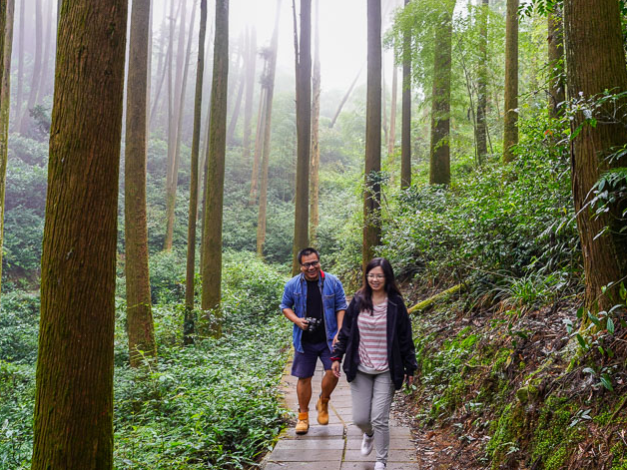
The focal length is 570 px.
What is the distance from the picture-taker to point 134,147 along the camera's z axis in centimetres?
978

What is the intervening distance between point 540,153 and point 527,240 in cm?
99

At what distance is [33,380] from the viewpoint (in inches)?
457

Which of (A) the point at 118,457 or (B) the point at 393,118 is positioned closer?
(A) the point at 118,457

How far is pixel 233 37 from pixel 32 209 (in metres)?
27.4

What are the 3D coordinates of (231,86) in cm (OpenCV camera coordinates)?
(-599, -1112, 4242)

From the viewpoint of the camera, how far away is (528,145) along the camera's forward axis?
6976 mm

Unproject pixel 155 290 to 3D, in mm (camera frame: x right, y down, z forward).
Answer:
(-4799, 1673, 18286)

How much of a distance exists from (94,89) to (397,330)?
2881 mm

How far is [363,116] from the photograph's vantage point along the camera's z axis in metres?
35.6

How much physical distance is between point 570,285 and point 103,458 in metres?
3.86

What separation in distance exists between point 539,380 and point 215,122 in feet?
30.4

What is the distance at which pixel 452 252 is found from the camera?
338 inches

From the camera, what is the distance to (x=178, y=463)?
5.03m

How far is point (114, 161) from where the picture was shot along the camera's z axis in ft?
10.0

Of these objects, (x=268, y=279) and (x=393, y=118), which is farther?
(x=393, y=118)

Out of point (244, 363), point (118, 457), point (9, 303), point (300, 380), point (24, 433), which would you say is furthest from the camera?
point (9, 303)

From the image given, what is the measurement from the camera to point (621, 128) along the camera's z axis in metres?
3.72

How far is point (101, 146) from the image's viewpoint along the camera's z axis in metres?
2.97

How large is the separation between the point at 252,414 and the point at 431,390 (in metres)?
1.99

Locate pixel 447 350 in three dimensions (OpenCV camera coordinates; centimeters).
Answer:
(157, 133, 658)

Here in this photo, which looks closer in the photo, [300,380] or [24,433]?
[300,380]

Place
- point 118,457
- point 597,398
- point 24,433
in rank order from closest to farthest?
1. point 597,398
2. point 118,457
3. point 24,433
